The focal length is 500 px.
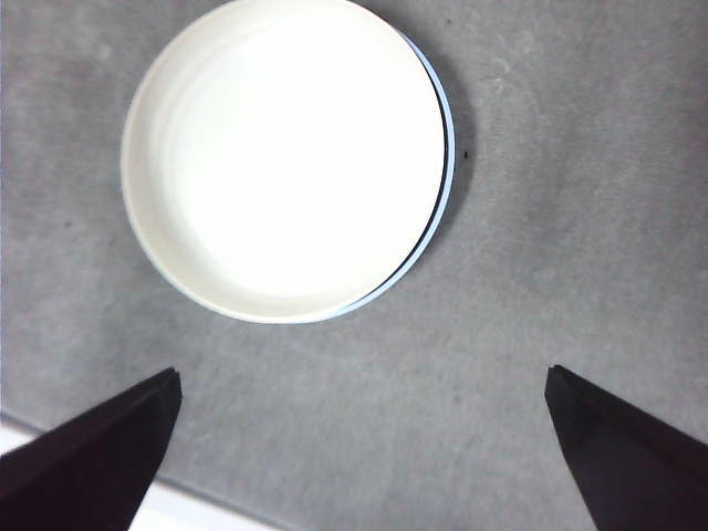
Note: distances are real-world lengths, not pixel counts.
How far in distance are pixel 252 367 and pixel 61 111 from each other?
0.25 meters

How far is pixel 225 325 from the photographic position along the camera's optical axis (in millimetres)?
343

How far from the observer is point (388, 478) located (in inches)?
12.05

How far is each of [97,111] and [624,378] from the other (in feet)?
1.32

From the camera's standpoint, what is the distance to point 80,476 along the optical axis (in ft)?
0.28

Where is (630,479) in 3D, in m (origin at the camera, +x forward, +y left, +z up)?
(0.090, -0.048, -0.039)

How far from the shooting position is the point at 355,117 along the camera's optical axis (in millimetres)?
323

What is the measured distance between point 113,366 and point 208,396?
0.08 meters

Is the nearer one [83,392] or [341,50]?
[341,50]

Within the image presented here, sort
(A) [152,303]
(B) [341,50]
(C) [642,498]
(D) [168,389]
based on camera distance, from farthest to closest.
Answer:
(A) [152,303]
(B) [341,50]
(D) [168,389]
(C) [642,498]

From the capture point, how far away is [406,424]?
306 millimetres

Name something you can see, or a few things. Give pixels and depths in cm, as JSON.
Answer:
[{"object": "stacked white plate", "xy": [287, 155], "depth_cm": 33.2}]

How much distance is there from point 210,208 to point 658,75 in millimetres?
285

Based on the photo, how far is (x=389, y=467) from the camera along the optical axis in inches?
12.06

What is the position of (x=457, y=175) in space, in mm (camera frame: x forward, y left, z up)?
(310, -59, 55)

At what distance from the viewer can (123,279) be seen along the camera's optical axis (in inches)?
14.38

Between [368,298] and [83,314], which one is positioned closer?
[368,298]

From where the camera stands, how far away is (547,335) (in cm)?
28.8
